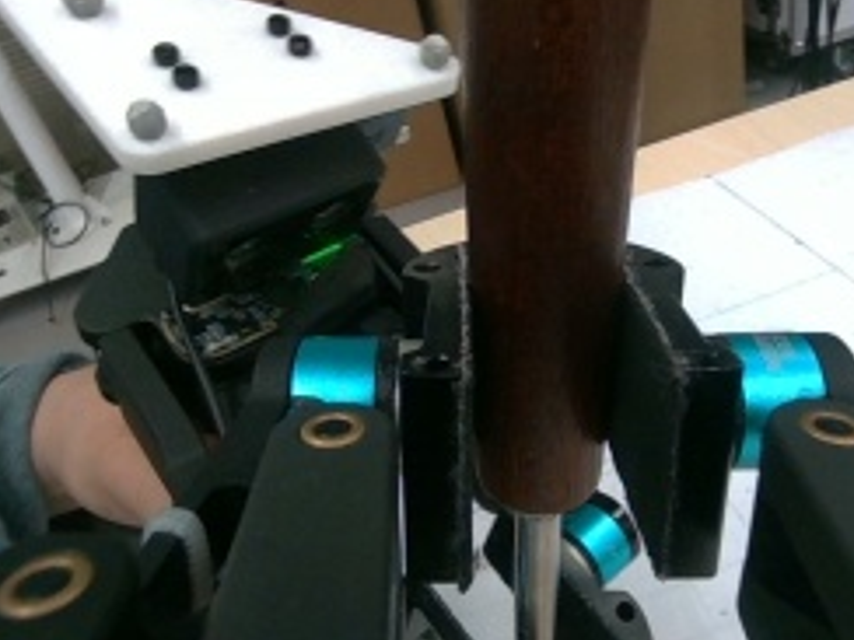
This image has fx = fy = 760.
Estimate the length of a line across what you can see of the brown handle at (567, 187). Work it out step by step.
True size ≈ 1.8 cm
Endpoints: (467, 187), (628, 187)
Size in pixels = 628 − 467 = 161 px
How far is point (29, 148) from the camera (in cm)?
210.4
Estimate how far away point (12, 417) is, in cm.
25.0
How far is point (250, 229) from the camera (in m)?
0.152
